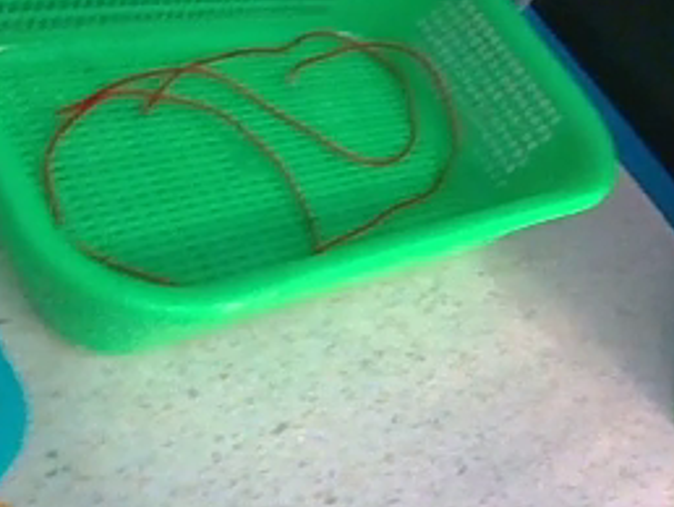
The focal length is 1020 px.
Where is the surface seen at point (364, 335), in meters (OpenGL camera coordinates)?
(0.017, -0.046, -0.582)

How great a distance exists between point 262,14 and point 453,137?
0.15 metres

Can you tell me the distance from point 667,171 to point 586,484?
13.89 inches

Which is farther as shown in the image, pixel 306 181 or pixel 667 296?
pixel 667 296

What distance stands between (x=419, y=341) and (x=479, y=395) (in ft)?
0.15

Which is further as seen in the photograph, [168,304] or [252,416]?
[252,416]

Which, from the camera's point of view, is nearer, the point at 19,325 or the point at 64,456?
the point at 64,456

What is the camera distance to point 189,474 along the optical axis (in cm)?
49.1

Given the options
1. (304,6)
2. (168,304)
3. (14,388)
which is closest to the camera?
(14,388)

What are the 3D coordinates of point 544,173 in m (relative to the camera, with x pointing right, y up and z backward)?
(0.134, 0.051, -0.646)

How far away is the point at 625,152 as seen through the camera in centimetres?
82.5

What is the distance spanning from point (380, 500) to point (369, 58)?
33.5 cm

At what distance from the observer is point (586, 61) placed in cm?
87.9

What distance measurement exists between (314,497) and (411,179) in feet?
0.78

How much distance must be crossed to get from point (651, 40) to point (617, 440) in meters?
0.37

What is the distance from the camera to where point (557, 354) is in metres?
0.64

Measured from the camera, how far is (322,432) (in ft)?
1.75

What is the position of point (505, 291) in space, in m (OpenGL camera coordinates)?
(0.109, -0.025, -0.652)

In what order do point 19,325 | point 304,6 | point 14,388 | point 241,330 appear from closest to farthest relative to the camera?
point 14,388 → point 19,325 → point 241,330 → point 304,6

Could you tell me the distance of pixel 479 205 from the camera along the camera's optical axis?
2.222ft

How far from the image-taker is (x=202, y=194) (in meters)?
0.59

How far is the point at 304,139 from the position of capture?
0.65 metres

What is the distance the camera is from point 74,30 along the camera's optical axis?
24.05 inches
